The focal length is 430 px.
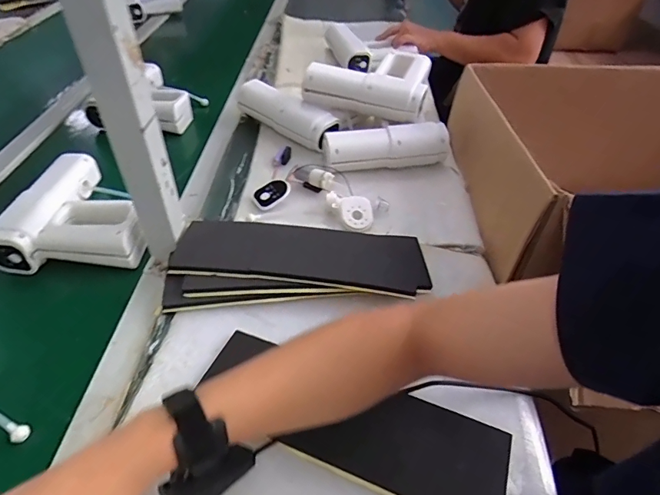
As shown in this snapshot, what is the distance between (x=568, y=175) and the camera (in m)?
1.182

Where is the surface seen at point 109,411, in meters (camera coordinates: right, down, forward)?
(-0.214, 0.159, 0.419)

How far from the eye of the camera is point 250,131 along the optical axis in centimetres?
84.2

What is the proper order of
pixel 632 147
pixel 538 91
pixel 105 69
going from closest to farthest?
pixel 105 69 → pixel 538 91 → pixel 632 147

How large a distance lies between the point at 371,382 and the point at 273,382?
7.6cm

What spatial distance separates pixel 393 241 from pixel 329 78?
34.6cm

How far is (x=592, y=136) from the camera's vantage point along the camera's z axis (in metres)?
1.016

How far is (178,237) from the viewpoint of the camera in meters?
0.565

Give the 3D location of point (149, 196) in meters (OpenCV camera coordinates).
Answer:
(-0.212, -0.060, 0.507)

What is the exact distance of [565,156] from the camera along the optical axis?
1.106m

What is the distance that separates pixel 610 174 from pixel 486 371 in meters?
1.046

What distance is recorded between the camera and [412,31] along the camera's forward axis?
1.130 meters

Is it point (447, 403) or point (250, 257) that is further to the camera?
point (250, 257)

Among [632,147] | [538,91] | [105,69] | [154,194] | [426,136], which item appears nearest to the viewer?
[105,69]

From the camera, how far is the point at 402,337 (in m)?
0.334

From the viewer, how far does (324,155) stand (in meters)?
0.759

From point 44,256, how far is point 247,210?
0.882ft

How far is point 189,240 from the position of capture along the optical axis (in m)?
0.573

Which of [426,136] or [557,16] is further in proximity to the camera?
[557,16]

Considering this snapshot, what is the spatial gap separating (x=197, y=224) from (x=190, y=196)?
0.379ft

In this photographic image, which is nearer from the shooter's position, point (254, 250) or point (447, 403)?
point (447, 403)

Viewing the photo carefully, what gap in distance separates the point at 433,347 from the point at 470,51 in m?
1.012

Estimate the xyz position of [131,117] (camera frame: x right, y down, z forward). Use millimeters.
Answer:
(-201, -131, 437)
